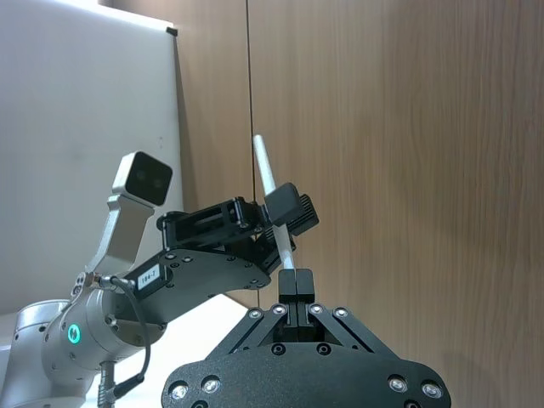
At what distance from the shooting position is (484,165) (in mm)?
303

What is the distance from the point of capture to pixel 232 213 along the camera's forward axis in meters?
0.194

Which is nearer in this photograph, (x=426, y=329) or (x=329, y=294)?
(x=426, y=329)

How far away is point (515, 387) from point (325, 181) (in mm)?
307

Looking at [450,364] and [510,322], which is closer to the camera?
[510,322]

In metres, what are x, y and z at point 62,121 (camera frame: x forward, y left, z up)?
(0.696, 0.436, 0.175)

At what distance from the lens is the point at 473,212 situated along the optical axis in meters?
0.318

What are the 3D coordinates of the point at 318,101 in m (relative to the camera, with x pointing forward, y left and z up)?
(0.467, -0.067, 0.144)

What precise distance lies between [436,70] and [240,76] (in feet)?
1.251

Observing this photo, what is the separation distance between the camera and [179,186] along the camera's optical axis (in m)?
0.923

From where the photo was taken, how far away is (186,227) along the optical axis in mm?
196

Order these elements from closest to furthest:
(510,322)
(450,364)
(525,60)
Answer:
(525,60), (510,322), (450,364)

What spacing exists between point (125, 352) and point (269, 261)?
0.414 ft

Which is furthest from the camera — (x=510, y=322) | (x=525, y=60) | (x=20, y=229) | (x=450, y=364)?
(x=20, y=229)

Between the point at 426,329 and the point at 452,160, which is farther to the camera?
the point at 426,329

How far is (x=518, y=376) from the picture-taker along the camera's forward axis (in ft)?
1.039

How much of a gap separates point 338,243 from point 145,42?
0.660 m

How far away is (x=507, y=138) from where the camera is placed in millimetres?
284

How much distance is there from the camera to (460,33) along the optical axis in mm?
298

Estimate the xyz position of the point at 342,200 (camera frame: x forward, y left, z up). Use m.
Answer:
(0.457, -0.099, 0.006)

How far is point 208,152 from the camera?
0.782 metres

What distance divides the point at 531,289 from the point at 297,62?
0.395m

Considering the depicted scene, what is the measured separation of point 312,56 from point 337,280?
0.325 meters
